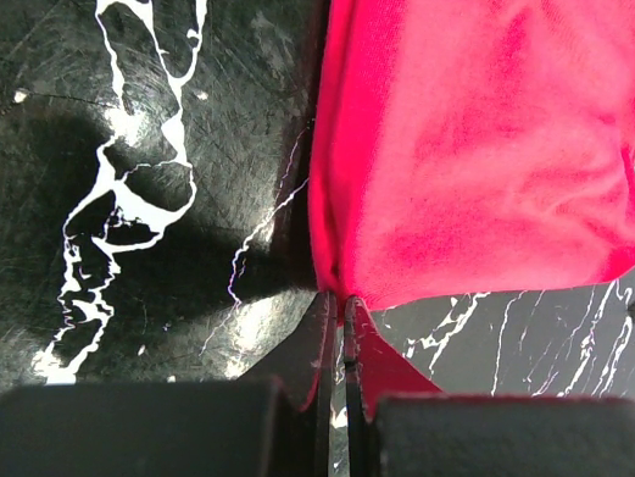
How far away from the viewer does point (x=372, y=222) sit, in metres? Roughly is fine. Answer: about 0.14m
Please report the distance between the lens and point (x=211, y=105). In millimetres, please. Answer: about 127mm
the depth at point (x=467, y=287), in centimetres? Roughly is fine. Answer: about 18cm
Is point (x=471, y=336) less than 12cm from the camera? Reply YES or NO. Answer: NO
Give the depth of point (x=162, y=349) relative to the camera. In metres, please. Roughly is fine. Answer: about 0.14m
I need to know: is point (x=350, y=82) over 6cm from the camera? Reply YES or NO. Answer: YES
